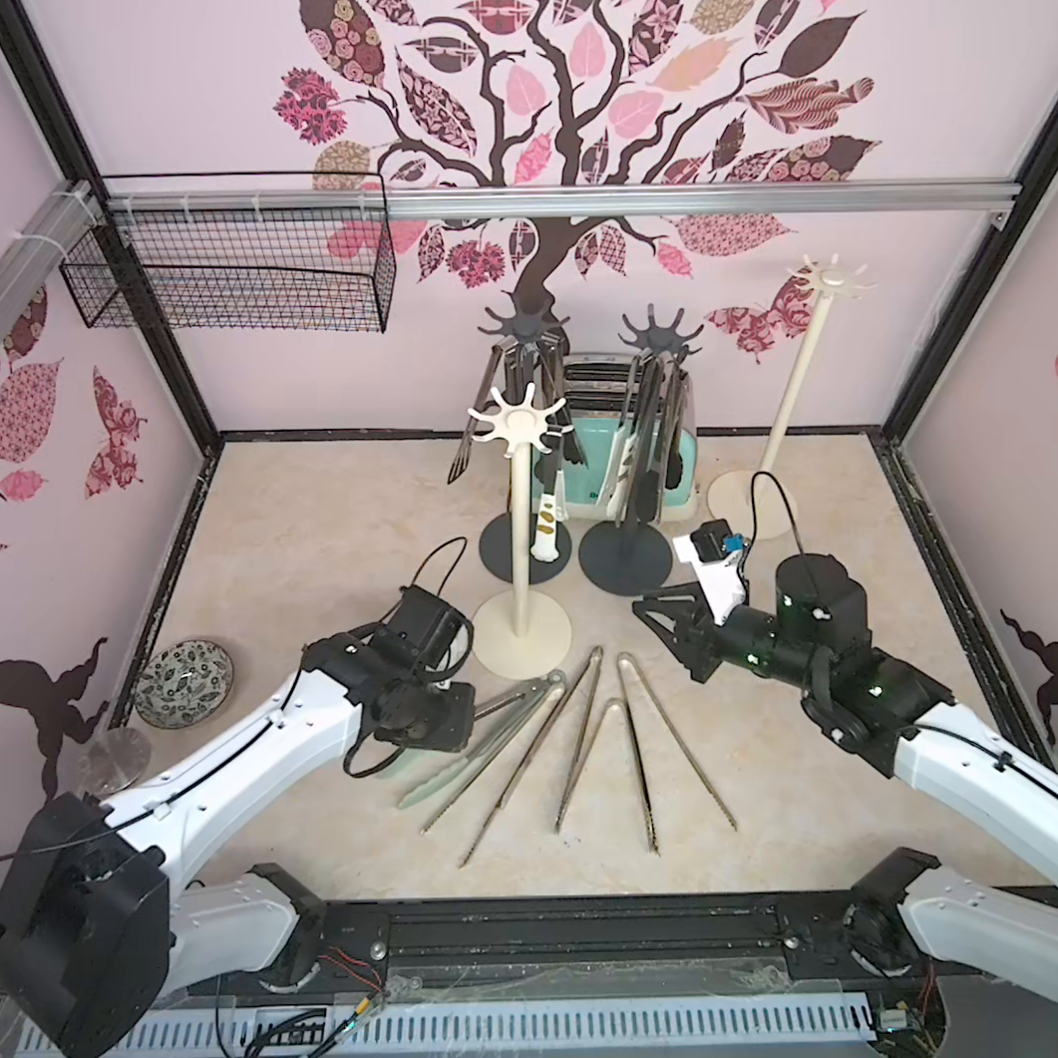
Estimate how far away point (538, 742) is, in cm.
89.1
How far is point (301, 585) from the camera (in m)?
1.045
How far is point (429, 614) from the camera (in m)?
0.660
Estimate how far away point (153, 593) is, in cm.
109.3
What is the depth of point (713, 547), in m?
0.650
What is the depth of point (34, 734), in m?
0.836
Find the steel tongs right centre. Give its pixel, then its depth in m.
(623, 662), 0.966 m
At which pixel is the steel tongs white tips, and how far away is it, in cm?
(616, 485), 86.1 cm
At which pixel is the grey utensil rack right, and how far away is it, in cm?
(633, 556), 107.1 cm
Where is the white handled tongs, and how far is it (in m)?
(554, 507), 0.737 m
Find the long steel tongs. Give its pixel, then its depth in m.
(556, 688), 0.938 m
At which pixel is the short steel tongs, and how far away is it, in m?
(615, 704), 0.927 m
